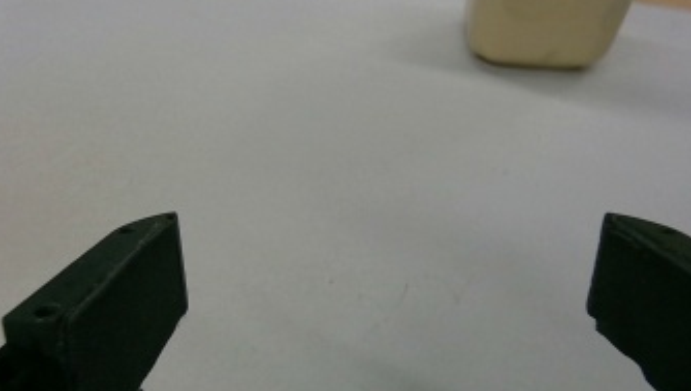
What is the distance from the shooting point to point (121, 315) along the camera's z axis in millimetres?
69

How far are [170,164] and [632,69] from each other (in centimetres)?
26.6

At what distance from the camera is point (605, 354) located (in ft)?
0.468

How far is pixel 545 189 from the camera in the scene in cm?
19.7

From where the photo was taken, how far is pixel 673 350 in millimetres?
74

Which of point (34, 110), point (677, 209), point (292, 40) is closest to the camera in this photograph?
point (677, 209)

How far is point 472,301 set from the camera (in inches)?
6.19

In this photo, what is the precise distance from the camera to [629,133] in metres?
0.224

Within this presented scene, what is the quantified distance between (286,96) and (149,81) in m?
0.083

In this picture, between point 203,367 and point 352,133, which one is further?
point 352,133

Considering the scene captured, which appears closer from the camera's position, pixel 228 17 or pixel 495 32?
pixel 495 32

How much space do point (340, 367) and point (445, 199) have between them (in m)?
0.086

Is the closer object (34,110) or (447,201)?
(447,201)

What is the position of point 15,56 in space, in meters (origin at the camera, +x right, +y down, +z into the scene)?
(-0.210, -0.088, 0.284)

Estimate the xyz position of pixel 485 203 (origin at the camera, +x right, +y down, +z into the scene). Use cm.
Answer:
(5.9, 0.4, 19.0)

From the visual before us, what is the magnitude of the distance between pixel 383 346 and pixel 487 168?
0.101 metres

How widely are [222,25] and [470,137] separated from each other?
19.4cm

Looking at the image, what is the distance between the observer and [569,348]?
0.144m

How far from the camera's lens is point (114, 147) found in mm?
219

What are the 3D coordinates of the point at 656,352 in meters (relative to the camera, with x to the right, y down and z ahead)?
(0.054, 0.027, 0.077)

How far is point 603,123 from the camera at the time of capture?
230 mm

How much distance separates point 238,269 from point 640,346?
0.127 metres

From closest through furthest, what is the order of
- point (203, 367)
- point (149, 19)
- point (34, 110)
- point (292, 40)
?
point (203, 367), point (34, 110), point (292, 40), point (149, 19)
